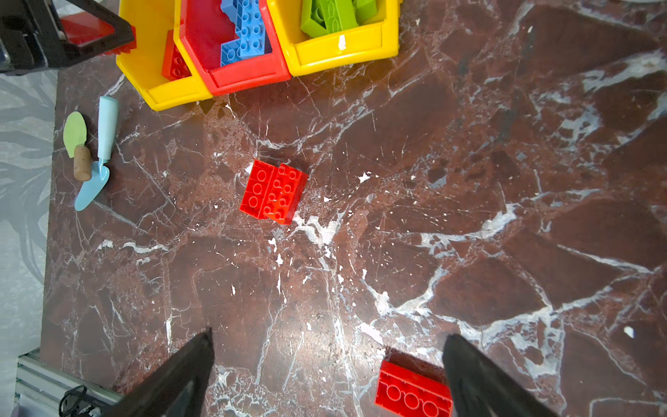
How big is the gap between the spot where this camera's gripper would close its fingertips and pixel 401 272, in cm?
17.0

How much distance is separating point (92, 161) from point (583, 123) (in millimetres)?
723

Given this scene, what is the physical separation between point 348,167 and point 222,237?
7.90 inches

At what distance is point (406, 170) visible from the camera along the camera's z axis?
249mm

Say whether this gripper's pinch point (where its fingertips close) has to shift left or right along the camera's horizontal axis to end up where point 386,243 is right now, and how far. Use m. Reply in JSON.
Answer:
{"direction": "right", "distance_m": 0.065}

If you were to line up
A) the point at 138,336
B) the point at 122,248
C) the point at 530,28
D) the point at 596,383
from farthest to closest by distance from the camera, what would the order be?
the point at 122,248
the point at 138,336
the point at 530,28
the point at 596,383

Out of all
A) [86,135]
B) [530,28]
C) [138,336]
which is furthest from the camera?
[86,135]

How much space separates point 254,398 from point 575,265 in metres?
0.37

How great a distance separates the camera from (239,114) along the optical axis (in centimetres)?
33.6

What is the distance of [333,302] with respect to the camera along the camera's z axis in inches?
10.62

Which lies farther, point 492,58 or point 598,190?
point 492,58

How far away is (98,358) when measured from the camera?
421 millimetres

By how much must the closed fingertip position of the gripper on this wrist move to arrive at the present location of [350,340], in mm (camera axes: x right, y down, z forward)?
(27, 84, 165)

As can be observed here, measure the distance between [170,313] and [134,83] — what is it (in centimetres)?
32.0

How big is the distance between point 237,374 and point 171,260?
18.8cm

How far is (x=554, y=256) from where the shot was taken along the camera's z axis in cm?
20.2

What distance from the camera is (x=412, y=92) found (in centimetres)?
25.1

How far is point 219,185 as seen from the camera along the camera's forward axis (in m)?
0.34

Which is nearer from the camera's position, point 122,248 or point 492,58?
point 492,58

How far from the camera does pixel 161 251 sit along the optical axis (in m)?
0.38

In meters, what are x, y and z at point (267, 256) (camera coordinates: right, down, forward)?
(-0.075, 0.056, 0.305)

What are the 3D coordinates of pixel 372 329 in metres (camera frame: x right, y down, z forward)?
(0.052, 0.120, 0.252)

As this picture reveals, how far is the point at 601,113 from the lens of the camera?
19.6 cm

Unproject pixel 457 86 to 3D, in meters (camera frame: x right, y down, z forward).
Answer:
(0.134, -0.116, 0.236)

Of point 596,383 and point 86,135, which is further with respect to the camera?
point 86,135

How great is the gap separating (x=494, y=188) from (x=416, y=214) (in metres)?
0.07

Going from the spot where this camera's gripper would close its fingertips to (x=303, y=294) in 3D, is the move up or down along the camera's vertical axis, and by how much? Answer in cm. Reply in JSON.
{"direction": "down", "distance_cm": 4.5}
